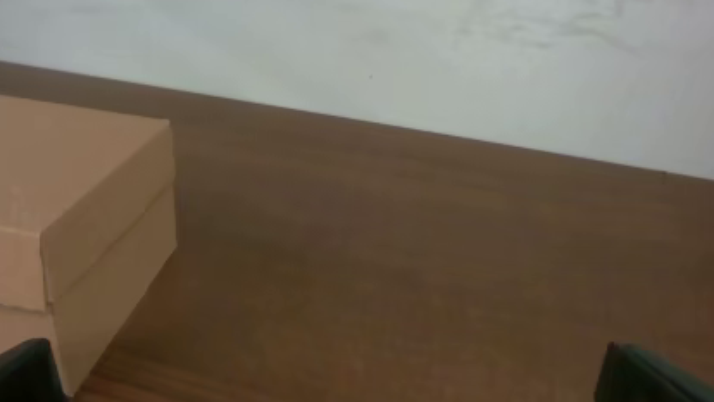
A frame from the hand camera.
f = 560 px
Q: What's the distance to the surface at x=392, y=240 from the camera position? Roughly is fine.
A: 44 centimeters
Q: What's the distance to the surface at x=259, y=219 from the camera position? Roughly is fine.
A: 44 centimeters
Q: What's the distance to the surface at x=514, y=261 from the camera position? Roughly is fine.
A: 44 centimeters
